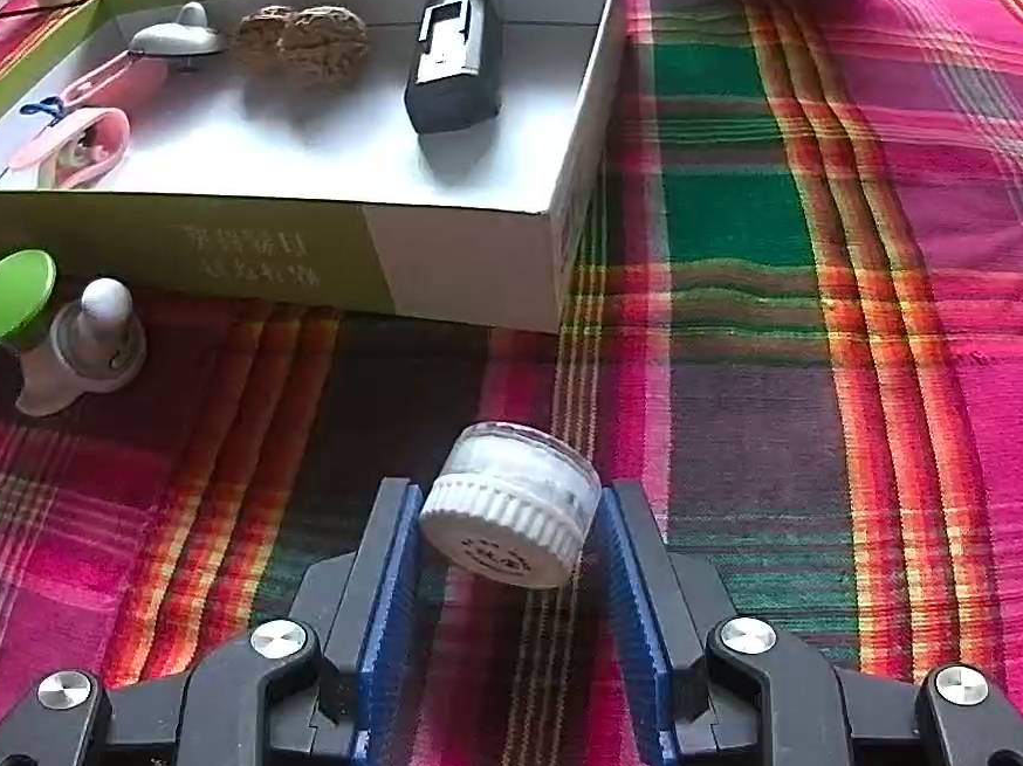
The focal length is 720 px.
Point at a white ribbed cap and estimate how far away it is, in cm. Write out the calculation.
Pixel: (510, 504)
Edge pixels: (441, 472), (584, 536)
Span in the image = √((584 - 441)² + (536 - 472)²) = 157 px
Actual span ≈ 2.4 cm
Distance from the camera = focal length × actual span / span in the image = 720 × 2.4 / 157 = 11.0 cm
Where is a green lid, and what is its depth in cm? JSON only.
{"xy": [11, 292], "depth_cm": 15.0}
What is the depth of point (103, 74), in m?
0.251
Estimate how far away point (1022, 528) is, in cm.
11.3
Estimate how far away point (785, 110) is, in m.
0.205
